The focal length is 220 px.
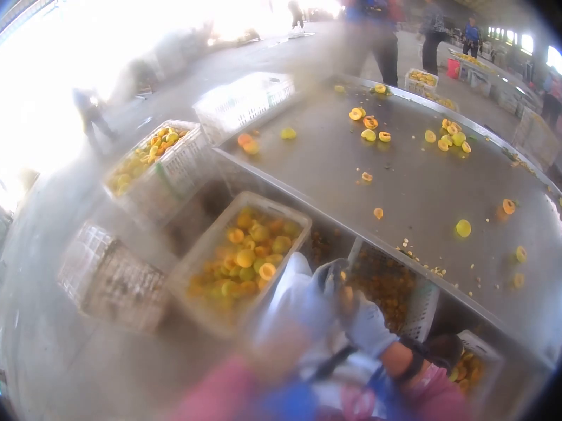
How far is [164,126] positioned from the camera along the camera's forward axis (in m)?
1.006

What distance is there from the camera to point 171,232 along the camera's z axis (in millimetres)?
1016

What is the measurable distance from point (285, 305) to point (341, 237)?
649mm

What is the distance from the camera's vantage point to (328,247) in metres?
1.001

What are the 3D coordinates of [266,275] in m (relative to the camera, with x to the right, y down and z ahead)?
(-0.048, 0.222, 0.705)

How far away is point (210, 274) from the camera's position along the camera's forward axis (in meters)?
0.812

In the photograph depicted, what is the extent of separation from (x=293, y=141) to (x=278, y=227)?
0.371m

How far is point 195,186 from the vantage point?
38.97 inches

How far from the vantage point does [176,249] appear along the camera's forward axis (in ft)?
3.745

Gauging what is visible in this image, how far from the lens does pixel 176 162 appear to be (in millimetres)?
852

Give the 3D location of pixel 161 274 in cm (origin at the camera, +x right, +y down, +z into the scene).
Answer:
(-56.8, 31.1, 88.0)

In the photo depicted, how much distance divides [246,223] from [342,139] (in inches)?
21.38

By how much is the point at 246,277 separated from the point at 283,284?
269mm

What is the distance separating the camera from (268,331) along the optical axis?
0.474 metres

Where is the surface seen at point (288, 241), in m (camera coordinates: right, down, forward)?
(0.028, 0.118, 0.802)

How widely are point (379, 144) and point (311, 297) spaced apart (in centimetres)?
72.8

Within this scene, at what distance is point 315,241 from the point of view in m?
1.020

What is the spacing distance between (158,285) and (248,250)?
1.734ft
